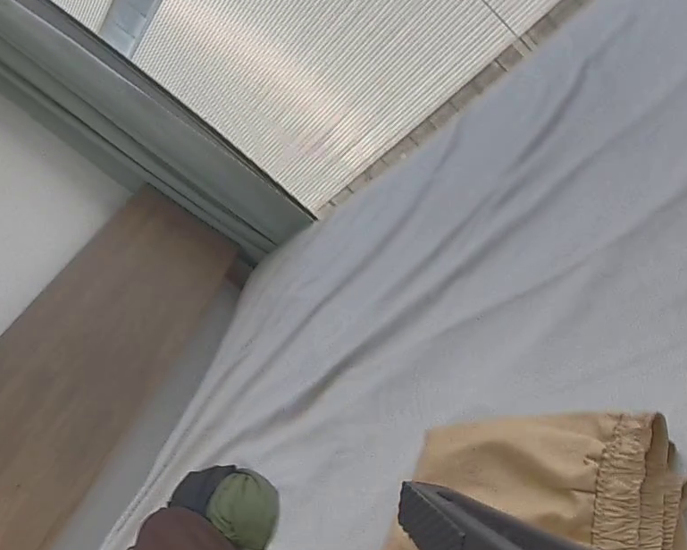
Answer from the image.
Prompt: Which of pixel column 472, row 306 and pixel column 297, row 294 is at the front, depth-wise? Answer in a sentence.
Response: Weighing pixel column 472, row 306 against pixel column 297, row 294 for camera distance, the nearer is pixel column 472, row 306.

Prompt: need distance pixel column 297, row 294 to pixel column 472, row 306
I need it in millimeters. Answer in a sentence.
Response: From pixel column 297, row 294 to pixel column 472, row 306 it is 558 mm.

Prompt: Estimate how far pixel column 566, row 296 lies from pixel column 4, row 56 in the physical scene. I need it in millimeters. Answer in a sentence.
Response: Going straight from pixel column 4, row 56 to pixel column 566, row 296 covers 1575 mm.

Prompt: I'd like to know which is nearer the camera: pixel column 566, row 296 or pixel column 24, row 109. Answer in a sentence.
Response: Between pixel column 566, row 296 and pixel column 24, row 109, the one more in the foreground is pixel column 566, row 296.

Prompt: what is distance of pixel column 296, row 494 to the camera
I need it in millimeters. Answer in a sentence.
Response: Pixel column 296, row 494 is at a depth of 589 mm.

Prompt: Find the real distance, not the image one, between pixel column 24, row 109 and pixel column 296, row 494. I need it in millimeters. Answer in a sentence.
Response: The estimated distance from pixel column 296, row 494 to pixel column 24, row 109 is 1476 mm.

